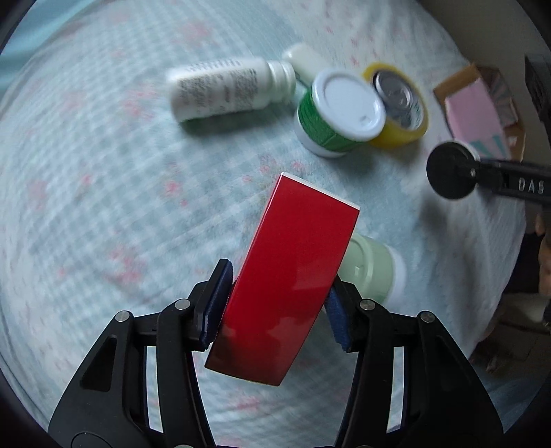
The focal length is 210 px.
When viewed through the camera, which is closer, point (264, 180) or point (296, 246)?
point (296, 246)

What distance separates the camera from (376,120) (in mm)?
152

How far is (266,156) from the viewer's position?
18.0 cm

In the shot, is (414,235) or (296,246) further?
(414,235)

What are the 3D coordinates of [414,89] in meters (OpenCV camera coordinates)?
(0.168, -0.148, 0.184)

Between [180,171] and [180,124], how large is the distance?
4.4 centimetres

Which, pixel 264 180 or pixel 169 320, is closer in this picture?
pixel 169 320

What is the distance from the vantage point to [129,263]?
0.486 ft

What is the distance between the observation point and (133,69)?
0.506 feet

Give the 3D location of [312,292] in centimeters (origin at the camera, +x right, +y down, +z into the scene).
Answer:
(1.6, 3.6, 8.8)

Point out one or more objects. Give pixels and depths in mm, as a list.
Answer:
- bed (103, 172): 146 mm

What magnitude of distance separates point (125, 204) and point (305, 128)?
6.72 inches

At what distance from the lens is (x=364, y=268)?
131 mm

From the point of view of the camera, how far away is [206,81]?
0.132 m

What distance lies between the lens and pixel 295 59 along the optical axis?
0.584ft

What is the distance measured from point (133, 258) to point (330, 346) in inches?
8.08

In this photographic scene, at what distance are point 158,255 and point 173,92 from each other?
131 millimetres

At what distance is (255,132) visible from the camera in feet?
0.589
